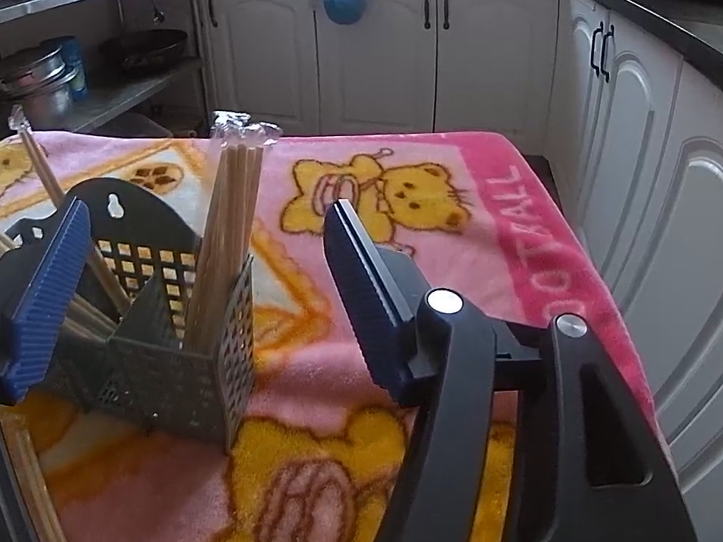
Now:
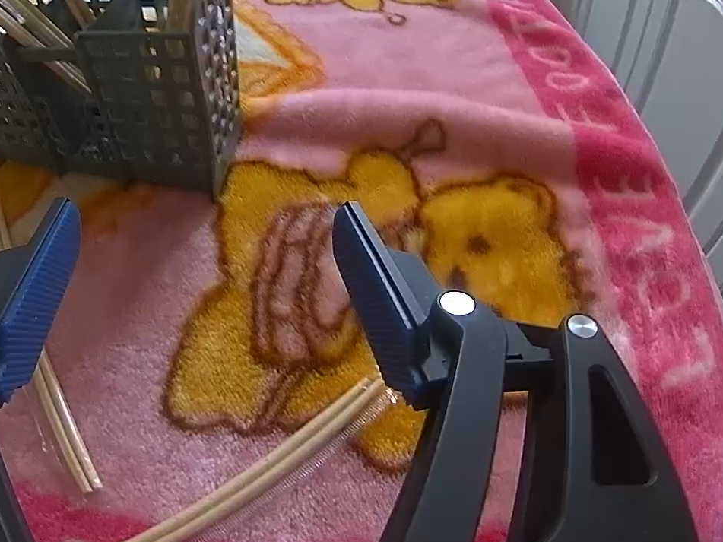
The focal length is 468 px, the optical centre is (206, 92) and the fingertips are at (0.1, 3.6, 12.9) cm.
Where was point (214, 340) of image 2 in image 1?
out of view
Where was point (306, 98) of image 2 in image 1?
[314, 355]
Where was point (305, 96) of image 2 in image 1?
[313, 352]
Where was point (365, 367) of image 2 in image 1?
out of view
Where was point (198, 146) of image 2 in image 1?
[215, 419]
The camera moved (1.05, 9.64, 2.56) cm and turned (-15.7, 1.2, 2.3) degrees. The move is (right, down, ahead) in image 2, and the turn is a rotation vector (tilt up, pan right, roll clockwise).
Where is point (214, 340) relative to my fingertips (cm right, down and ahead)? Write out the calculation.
Match in image 1: out of view, so can't triangulate
Estimated depth ≈ 18.9 cm
Right of the camera ≈ 0.4 cm
Down from the camera ≈ 11.1 cm
Offset = (right, down, depth) - fingertips = (0.4, 11.1, 18.9) - (0.1, 3.6, 12.9) = (0.3, 7.5, 6.0) cm
Between the fingers? no
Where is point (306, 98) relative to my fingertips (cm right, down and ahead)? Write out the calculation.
Match in image 1: (314, 355)
Lens distortion: too large to triangulate
Estimated depth ≈ 30.8 cm
Right of the camera = (x - centre x) * depth / focal length = (306 - 206) * 30.8 / 468 = 6.6 cm
Down from the camera = (y - centre y) * depth / focal length = (98 - 92) * 30.8 / 468 = 0.4 cm
Offset = (right, down, depth) - fingertips = (6.6, 0.4, 30.8) - (0.1, 3.6, 12.9) = (6.5, -3.2, 17.9) cm
Between the fingers? no
